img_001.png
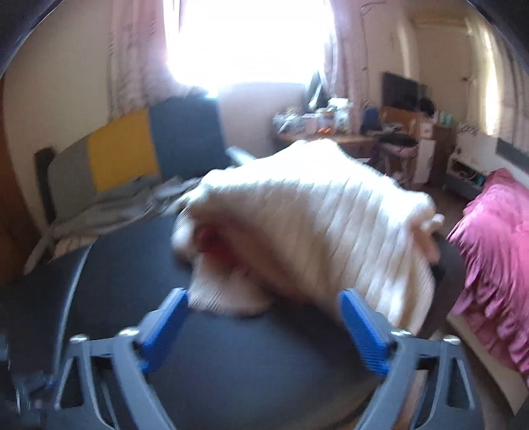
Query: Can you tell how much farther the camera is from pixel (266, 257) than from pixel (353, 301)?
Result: ~20.0 cm.
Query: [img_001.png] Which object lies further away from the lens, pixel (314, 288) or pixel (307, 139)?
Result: Pixel (307, 139).
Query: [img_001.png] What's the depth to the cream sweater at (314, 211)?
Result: ~22.7 cm.
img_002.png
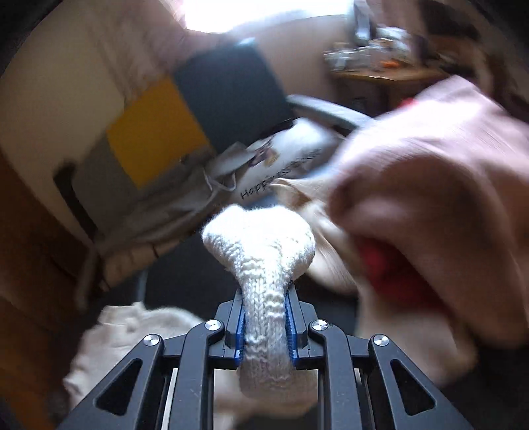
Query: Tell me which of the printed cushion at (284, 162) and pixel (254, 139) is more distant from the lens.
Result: Pixel (254, 139).
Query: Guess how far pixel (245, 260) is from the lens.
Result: ~11.0 cm.
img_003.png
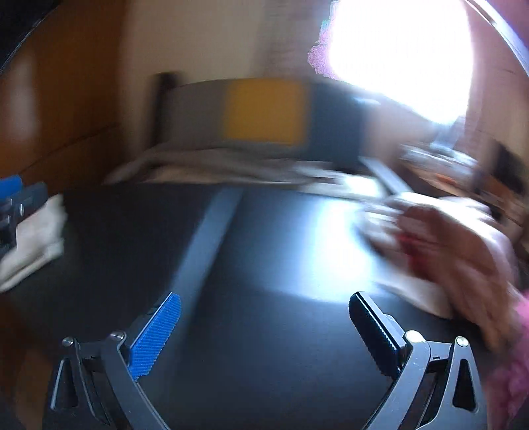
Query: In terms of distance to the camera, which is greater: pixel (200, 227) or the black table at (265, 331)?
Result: Pixel (200, 227).
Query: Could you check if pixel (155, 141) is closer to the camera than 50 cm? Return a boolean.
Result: False
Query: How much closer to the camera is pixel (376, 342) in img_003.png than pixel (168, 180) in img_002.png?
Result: 62.2 cm.
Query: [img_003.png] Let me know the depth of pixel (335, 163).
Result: ~95.9 cm.
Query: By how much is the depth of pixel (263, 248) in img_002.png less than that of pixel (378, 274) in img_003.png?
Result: 21.2 cm.
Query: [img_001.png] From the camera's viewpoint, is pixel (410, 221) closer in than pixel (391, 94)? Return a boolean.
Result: True
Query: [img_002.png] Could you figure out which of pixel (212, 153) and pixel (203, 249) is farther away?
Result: Pixel (212, 153).
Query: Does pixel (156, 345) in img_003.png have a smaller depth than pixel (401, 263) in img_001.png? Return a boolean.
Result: True
